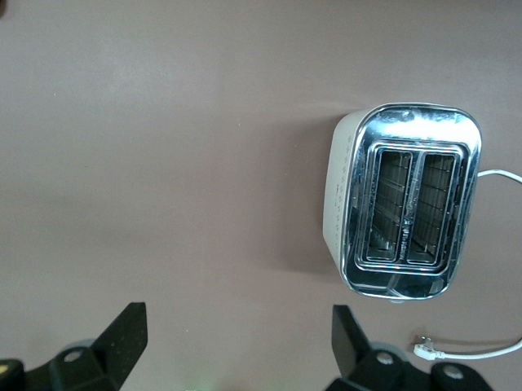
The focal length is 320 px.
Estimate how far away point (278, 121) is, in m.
0.548
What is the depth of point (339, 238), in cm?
41.6
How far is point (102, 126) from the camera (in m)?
0.558
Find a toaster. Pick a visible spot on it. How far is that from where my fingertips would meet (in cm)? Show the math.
Where the fingertips would meet: at (242, 311), depth ≈ 16.4 cm
Toaster: at (408, 212), depth ≈ 38.9 cm
Forward = object depth - fingertip depth = 38.9 - 16.4 = 22.5 cm
Right of the fingertips ≈ 19.1 cm
Down from the fingertips ≈ -4.1 cm
Straight-line distance = √(forward² + right² + down²) = √(22.5² + 19.1² + (-4.1)²) = 29.8 cm
